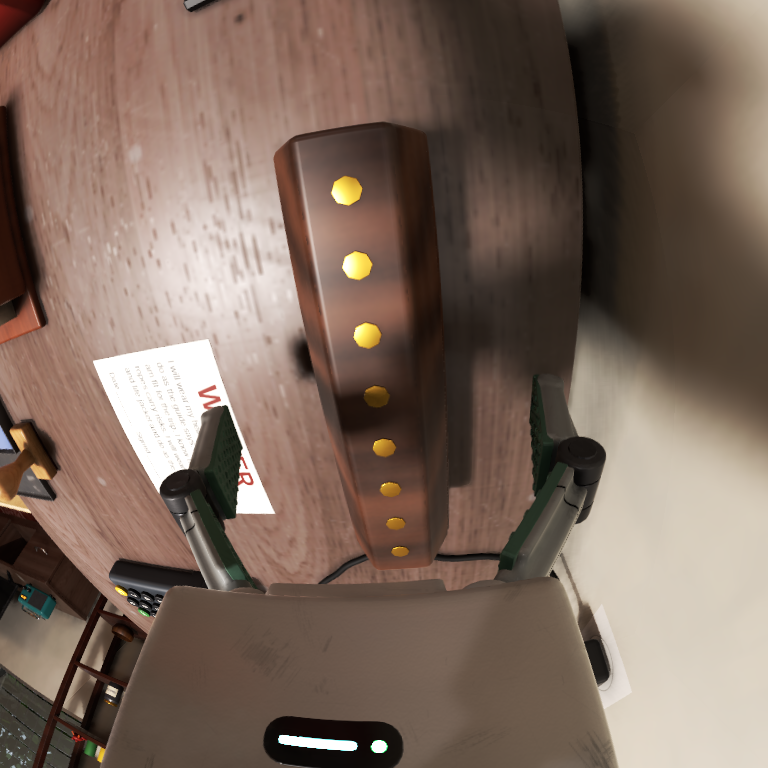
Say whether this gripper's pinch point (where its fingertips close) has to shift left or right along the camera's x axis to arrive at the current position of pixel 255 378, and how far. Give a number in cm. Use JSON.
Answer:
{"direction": "left", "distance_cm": 7.5}

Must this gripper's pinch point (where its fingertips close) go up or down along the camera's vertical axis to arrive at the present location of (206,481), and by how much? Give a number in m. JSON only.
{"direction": "down", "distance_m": 0.021}

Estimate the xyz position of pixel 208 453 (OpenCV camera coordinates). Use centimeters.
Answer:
(-6.4, 2.5, 12.2)

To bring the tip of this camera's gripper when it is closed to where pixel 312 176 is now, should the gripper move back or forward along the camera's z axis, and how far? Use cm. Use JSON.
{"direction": "back", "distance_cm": 5.5}

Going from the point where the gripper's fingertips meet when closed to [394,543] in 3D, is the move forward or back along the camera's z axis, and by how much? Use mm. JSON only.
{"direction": "forward", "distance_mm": 28}

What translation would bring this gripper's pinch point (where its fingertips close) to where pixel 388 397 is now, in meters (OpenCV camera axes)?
(0.004, -0.008, -0.017)

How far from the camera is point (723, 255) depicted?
0.10 metres

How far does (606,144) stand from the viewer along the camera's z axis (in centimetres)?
16.0

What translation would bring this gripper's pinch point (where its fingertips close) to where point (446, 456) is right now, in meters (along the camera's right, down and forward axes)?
(0.034, 0.023, 0.027)

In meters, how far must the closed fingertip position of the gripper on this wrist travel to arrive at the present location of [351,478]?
0.03

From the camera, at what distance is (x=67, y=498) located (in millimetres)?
288

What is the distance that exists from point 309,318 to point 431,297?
0.155 ft

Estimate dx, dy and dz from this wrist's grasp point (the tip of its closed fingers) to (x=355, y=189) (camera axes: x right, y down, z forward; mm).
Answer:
(-7, -74, -54)

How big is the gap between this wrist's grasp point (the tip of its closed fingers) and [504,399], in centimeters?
9.8

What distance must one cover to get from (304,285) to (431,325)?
51 mm

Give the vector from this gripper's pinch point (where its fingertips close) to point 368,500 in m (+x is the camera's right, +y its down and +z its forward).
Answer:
(-0.005, 0.042, 0.011)

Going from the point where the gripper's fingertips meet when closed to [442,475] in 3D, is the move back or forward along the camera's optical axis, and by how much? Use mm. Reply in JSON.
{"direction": "forward", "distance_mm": 27}

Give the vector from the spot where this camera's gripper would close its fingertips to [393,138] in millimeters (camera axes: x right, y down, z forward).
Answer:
(5, -90, -60)

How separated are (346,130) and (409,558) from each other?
20.3 centimetres

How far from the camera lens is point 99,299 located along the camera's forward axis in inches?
7.33
